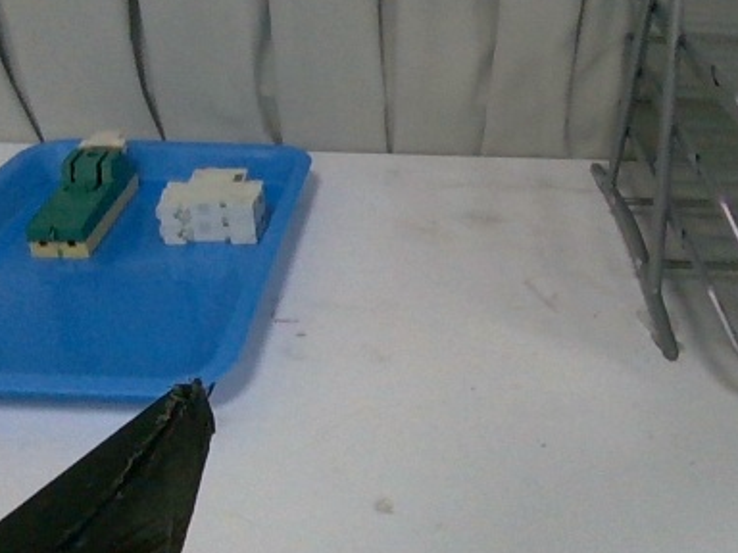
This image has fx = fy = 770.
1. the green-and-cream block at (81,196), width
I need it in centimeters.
5.4 cm
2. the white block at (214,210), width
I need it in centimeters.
8.3 cm
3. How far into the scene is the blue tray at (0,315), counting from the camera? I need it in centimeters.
54.6 cm
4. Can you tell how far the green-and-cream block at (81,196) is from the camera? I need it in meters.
0.628 m
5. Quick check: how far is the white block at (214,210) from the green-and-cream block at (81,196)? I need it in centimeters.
11.5 cm
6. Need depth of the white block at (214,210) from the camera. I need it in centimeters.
61.5 cm
